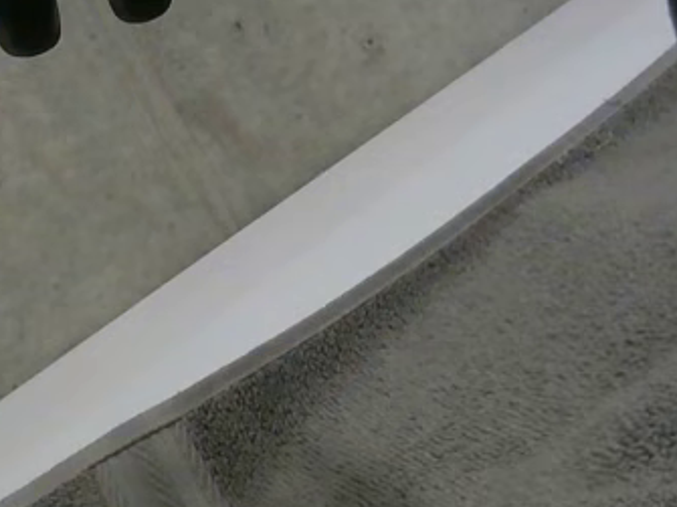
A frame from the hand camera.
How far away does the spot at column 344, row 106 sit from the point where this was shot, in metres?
0.751 metres
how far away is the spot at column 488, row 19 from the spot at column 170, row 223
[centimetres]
39.6 centimetres
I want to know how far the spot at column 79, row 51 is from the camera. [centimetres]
62.7 centimetres
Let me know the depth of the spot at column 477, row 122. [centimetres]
64.8 centimetres
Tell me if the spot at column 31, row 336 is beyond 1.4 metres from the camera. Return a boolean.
false
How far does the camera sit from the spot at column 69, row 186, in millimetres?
628 millimetres
